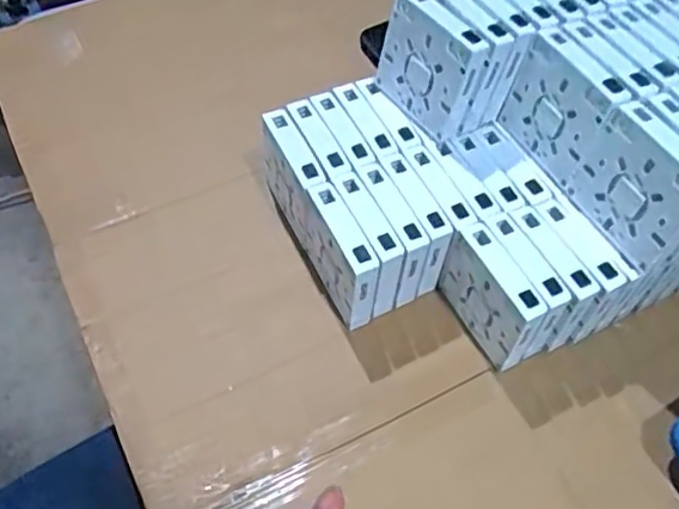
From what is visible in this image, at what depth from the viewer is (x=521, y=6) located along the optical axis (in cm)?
51.4

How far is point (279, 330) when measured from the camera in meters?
0.55

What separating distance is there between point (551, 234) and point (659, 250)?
74 mm

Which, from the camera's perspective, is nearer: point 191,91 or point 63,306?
point 191,91

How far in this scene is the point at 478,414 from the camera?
0.51 metres

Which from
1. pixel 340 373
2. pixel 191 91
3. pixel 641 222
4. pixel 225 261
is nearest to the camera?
pixel 641 222

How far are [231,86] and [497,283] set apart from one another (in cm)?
36.1

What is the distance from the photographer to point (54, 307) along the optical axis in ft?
4.62

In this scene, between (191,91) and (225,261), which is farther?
(191,91)

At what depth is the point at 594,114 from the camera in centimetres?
47.3

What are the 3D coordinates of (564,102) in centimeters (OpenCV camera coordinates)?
(16.6, -11.2, 49.9)

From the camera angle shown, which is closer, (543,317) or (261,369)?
(543,317)

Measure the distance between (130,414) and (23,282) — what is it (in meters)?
1.07

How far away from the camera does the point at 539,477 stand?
0.51m

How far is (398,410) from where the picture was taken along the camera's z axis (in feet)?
1.68

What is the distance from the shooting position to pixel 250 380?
20.81 inches

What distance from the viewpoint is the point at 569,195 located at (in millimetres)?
519

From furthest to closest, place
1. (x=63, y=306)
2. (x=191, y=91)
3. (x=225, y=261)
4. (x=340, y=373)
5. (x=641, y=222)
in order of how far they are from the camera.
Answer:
(x=63, y=306)
(x=191, y=91)
(x=225, y=261)
(x=340, y=373)
(x=641, y=222)

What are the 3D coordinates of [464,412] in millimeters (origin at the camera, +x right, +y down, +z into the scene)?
(95, 120, 514)

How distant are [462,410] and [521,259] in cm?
12.3

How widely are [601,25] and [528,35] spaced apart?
0.189 feet

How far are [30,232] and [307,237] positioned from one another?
3.788 feet

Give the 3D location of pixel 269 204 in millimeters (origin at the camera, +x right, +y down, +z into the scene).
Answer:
(-65, -46, 630)
